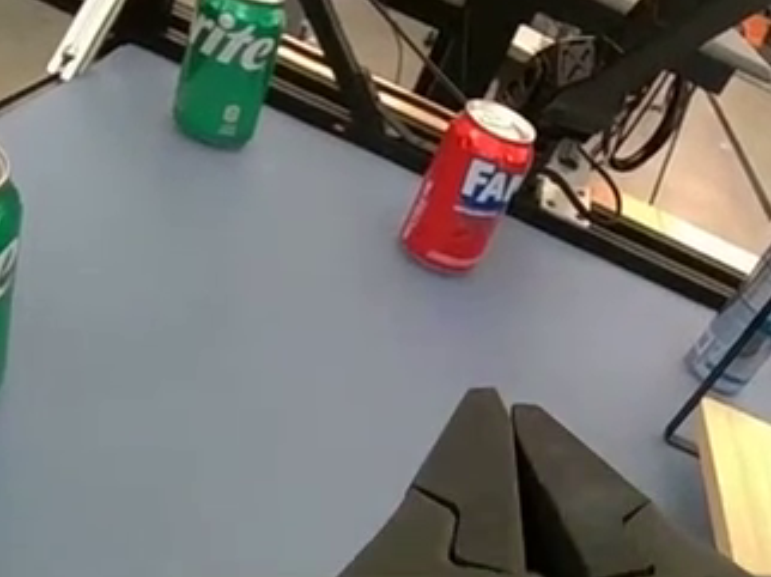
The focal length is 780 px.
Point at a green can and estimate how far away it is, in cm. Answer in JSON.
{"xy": [243, 17], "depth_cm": 55.4}
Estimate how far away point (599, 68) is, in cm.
64.2
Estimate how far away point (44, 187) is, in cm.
49.5
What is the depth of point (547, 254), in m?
0.706
